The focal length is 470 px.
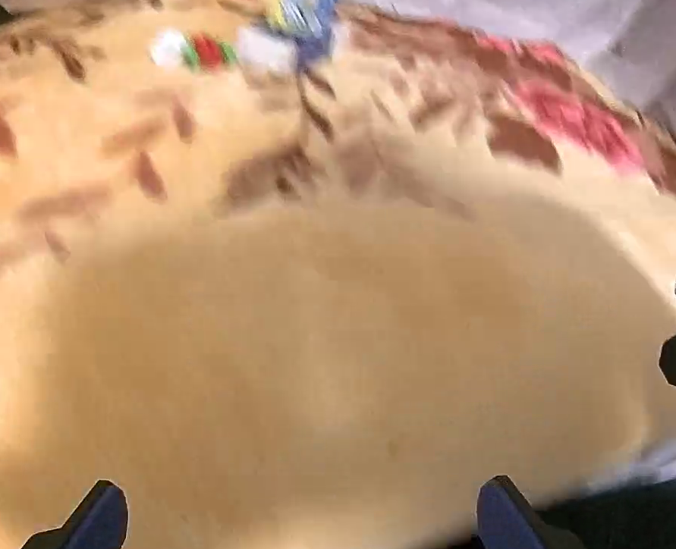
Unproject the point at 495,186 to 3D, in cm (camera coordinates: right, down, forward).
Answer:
(12.4, -7.3, 35.2)

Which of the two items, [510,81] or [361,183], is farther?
[510,81]

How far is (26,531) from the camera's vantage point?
0.110m

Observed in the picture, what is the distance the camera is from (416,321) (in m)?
0.207

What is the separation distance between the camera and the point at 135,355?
0.164 meters

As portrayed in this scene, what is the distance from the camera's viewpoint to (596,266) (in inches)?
10.83

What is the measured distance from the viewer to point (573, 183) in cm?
39.5

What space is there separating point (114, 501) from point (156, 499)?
0.047 metres

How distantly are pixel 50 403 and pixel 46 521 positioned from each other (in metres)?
0.044

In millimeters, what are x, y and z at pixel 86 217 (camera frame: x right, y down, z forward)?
(-135, -36, 228)

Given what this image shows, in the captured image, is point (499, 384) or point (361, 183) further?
point (361, 183)

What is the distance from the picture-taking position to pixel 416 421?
17.6 centimetres

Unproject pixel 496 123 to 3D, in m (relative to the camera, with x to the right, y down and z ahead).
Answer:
(0.156, -0.154, 0.429)

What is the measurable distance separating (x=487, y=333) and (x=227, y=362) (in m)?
0.120

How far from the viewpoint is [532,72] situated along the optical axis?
58.2 cm

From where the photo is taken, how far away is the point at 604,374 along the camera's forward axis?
0.214m

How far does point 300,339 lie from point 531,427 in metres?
0.111

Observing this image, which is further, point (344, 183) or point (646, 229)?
point (646, 229)

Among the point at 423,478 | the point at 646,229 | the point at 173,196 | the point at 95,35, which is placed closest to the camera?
the point at 423,478

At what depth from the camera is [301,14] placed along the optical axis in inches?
14.36

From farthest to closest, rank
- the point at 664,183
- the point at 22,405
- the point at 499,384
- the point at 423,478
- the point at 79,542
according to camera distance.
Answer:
1. the point at 664,183
2. the point at 499,384
3. the point at 423,478
4. the point at 22,405
5. the point at 79,542

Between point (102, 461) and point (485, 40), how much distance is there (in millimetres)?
704

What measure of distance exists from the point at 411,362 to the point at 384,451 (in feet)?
0.136
